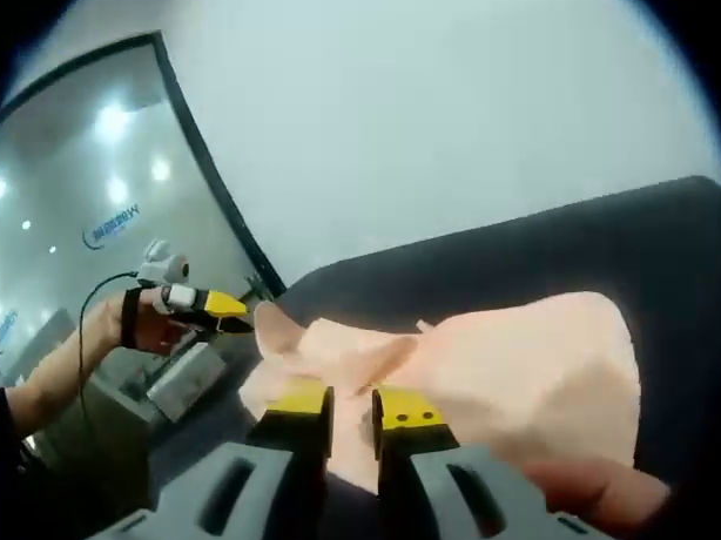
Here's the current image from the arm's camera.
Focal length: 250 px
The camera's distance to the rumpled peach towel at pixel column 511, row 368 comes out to 0.15 m.
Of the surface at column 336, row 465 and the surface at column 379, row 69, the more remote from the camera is the surface at column 379, row 69.
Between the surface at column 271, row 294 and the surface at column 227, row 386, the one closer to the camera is the surface at column 227, row 386.
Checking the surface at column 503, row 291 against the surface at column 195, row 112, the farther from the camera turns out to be the surface at column 195, row 112.
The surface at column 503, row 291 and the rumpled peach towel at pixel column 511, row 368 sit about 0.12 m from each other.
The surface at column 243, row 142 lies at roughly 0.64 m from the camera.
